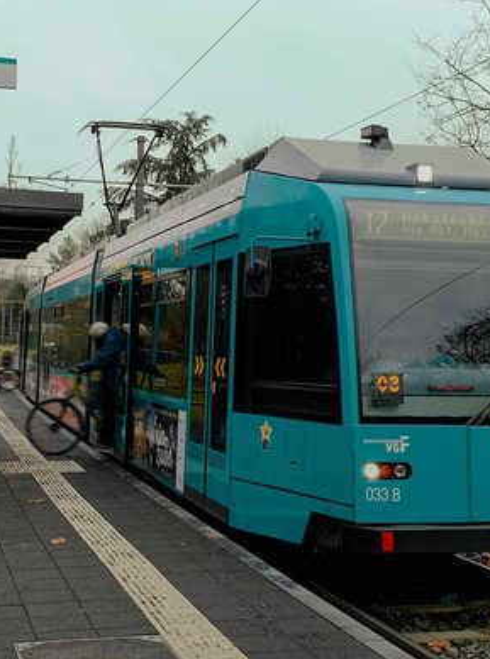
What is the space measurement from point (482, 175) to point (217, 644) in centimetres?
399

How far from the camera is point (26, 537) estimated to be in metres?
8.38

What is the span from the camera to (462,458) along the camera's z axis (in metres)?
6.92

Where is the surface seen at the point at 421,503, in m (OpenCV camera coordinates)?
(1.12, 1.12, 6.81)

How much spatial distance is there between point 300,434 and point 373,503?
829 millimetres

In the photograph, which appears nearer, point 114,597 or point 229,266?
point 114,597

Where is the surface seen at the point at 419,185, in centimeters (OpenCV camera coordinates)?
(124, -103, 754)

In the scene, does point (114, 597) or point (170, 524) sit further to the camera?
point (170, 524)

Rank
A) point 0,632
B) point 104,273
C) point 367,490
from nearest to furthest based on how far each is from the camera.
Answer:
point 0,632 → point 367,490 → point 104,273

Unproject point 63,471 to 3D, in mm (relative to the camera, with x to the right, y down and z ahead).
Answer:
(-2218, 1741, 12798)

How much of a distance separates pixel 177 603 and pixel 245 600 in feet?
1.43

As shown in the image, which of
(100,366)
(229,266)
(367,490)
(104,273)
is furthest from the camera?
(104,273)

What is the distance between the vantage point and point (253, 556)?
778 centimetres

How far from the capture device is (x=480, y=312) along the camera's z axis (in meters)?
7.22

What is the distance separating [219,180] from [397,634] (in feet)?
15.5

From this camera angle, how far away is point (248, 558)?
303 inches

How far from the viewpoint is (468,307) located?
7194 mm

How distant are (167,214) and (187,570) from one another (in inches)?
205

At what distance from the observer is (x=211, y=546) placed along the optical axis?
320 inches

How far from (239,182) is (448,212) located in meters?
1.96

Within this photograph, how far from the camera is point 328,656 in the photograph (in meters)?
5.41

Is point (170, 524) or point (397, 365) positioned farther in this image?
point (170, 524)

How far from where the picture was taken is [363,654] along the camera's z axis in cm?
546
